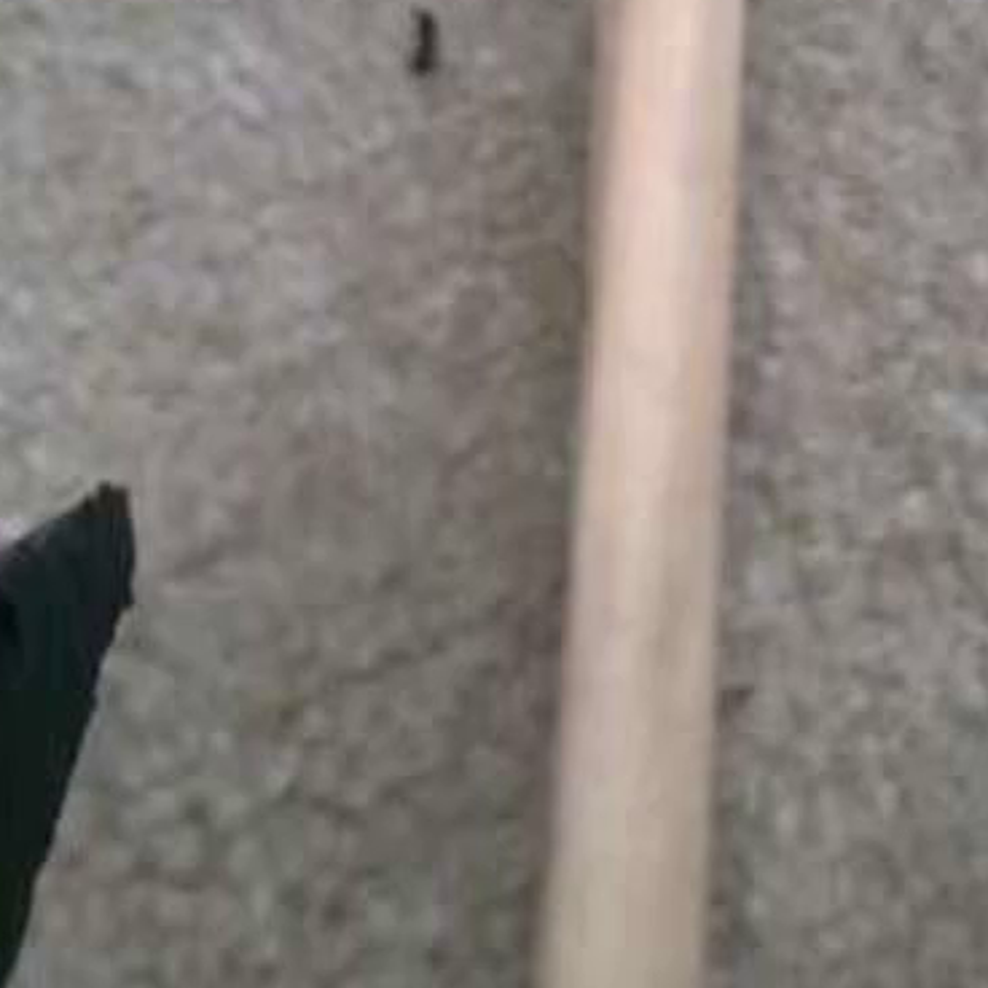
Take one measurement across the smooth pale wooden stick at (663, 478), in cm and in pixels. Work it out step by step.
Physical span ≈ 1.3 cm
Opposite edges: (575, 475), (722, 481)
Span in the image = √((722 - 575)² + (481 - 475)²) = 147 px
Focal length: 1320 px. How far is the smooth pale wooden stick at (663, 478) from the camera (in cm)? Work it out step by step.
Depth = focal length · physical span / span in the image = 1320 · 1.3 / 147 = 11.7 cm
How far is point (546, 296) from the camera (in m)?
0.131
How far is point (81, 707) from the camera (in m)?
0.113
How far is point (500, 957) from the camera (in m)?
0.116
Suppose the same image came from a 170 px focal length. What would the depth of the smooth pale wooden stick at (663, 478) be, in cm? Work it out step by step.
Depth = focal length · physical span / span in the image = 170 · 1.3 / 147 = 1.5 cm
